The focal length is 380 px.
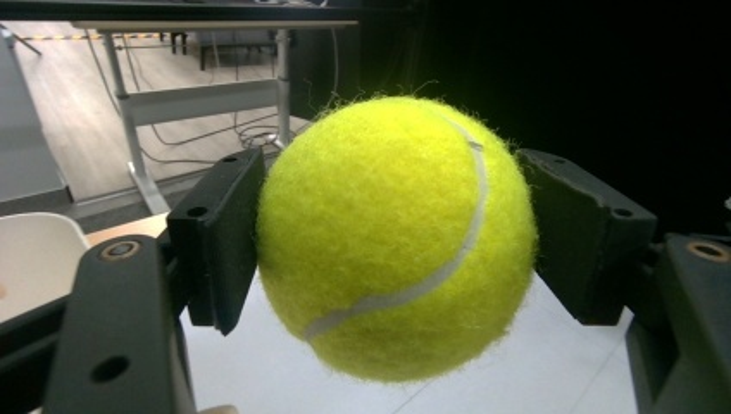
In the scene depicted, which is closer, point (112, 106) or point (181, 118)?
point (181, 118)

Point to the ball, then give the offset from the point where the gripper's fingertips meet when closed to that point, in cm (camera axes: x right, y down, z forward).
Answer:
[397,237], offset (0.0, 0.9, -5.0)

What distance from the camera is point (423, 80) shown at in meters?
1.61

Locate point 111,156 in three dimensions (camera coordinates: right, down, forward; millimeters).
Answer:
(-1326, -265, 1939)

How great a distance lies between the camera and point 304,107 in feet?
7.41

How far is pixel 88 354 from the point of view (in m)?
0.05

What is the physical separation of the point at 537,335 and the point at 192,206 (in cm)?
39.8

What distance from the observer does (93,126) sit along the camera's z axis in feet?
7.21

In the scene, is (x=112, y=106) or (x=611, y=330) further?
(x=112, y=106)

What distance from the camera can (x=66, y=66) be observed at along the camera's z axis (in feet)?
10.21

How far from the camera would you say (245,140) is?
7.449 feet

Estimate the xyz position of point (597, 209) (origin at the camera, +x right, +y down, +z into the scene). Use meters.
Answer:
(0.046, 0.001, 0.074)

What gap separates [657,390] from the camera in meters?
0.06

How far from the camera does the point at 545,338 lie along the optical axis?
0.38 meters

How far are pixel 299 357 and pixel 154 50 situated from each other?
4341mm

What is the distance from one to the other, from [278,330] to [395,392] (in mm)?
121

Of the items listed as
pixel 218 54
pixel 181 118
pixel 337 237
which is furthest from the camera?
pixel 218 54

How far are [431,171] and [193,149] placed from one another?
2.30 metres
